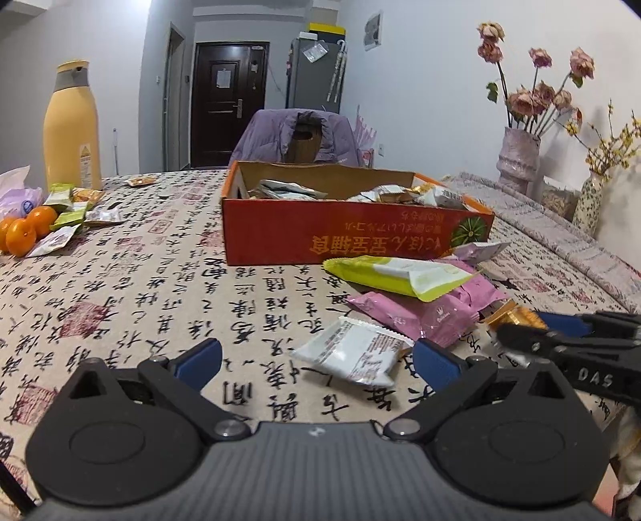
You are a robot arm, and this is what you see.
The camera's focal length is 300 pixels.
(1) Checking: how far is point 240,230 from my camera right now in centimeters? A rough figure will do.
Solution: 28 centimetres
(2) I want to know how far point 123,173 is from the camera. Answer in centimeters. A rough figure will do.
Solution: 228 centimetres
(3) How far away does point 384,340 sit from the point where this was shot in centimeters? A rough figure will do.
Solution: 19 centimetres
(4) For this image, is the camera closer to point 498,50 or not, when compared with point 261,301?
Solution: nope
(5) which is nearer, point 280,146 or point 375,116
Solution: point 280,146
